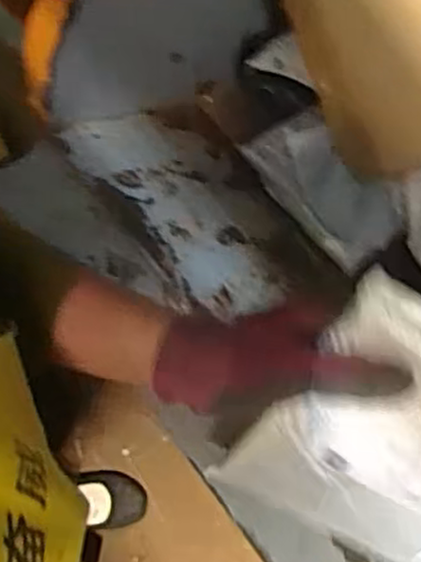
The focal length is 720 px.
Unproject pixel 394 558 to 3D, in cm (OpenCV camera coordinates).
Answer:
(12.0, 18.0, 47.7)

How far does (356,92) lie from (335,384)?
0.379 meters

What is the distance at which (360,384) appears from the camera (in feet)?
1.217

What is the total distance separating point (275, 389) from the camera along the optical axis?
0.385m

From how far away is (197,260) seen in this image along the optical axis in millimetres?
595

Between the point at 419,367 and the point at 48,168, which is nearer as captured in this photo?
the point at 419,367

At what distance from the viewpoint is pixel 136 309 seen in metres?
0.421

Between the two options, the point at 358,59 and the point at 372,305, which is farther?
the point at 358,59

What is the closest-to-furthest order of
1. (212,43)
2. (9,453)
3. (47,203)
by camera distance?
(9,453), (47,203), (212,43)

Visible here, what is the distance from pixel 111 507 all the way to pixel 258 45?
35.16 inches

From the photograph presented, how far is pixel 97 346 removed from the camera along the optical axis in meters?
0.425

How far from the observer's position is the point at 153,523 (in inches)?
51.14

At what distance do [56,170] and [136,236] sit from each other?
0.293 feet

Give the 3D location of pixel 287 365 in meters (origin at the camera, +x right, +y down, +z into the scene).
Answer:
(0.041, 0.044, 0.379)

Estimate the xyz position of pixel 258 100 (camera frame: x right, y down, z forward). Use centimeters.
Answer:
(4.8, -18.2, 71.2)

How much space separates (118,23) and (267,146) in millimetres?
190

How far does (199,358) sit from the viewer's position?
0.394 m

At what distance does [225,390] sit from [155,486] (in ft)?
3.218

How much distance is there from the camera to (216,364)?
391mm

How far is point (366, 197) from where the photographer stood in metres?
0.637

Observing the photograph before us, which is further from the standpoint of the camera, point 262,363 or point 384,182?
point 384,182

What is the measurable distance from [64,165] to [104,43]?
158 mm

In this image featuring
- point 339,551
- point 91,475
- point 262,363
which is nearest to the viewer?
point 262,363
